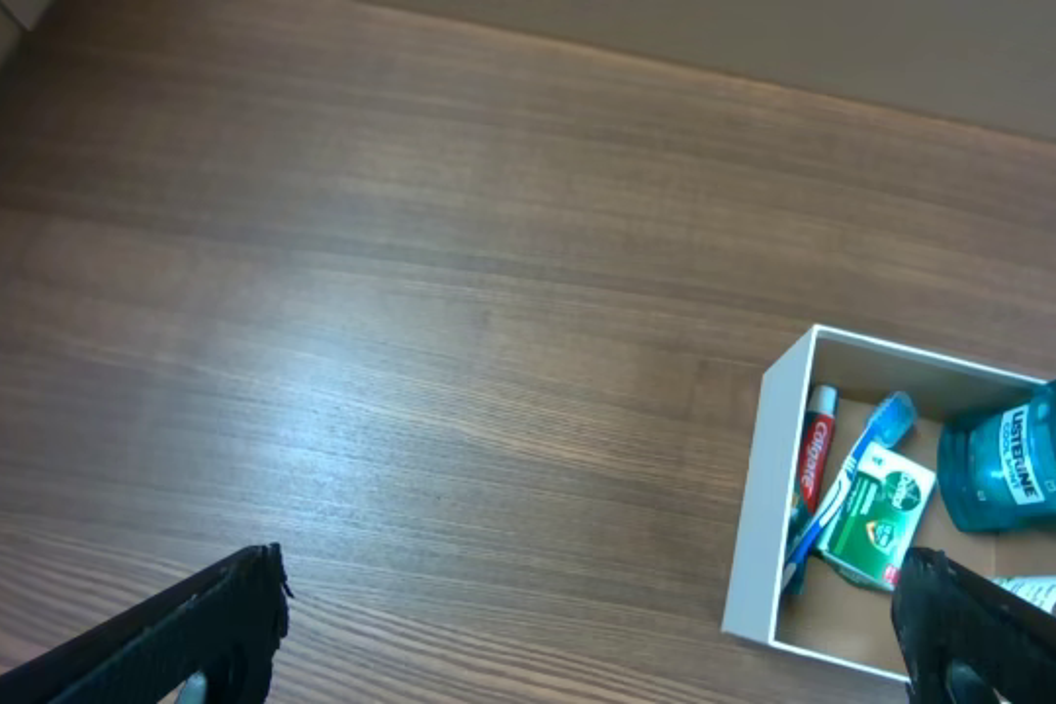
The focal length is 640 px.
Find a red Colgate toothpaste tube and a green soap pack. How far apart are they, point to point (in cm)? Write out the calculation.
Red Colgate toothpaste tube: pixel (820, 411), depth ≈ 45.4 cm
Green soap pack: pixel (863, 540), depth ≈ 41.4 cm
Difference in the image plane ≈ 8.2 cm
Depth difference = 45.4 − 41.4 = 4.0 cm
Distance = √(difference in the image plane² + depth difference²) = √(8.2² + 4.0²) = 9.1 cm
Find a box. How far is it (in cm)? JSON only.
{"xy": [830, 626], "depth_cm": 42.3}
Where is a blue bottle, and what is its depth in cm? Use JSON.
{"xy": [1043, 460], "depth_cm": 35.8}
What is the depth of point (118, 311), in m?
0.474
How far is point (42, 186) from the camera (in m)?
0.509
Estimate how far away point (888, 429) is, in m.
0.433
